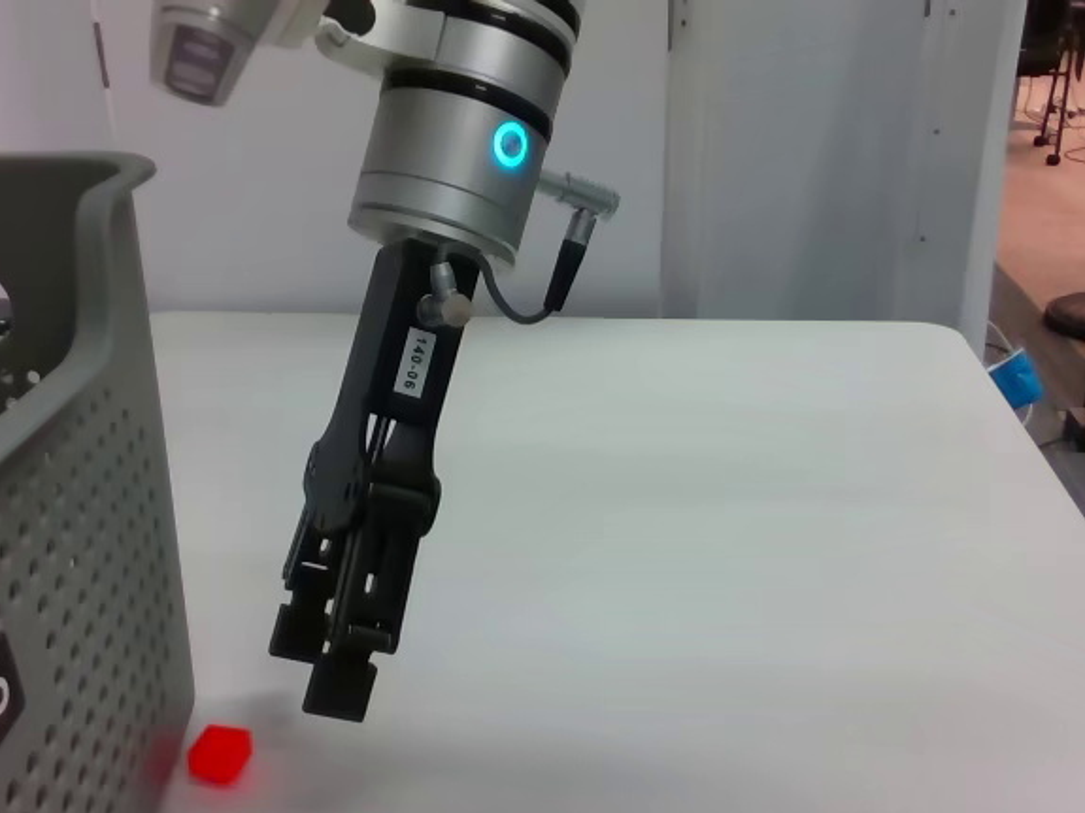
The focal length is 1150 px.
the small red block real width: 0.8 inches
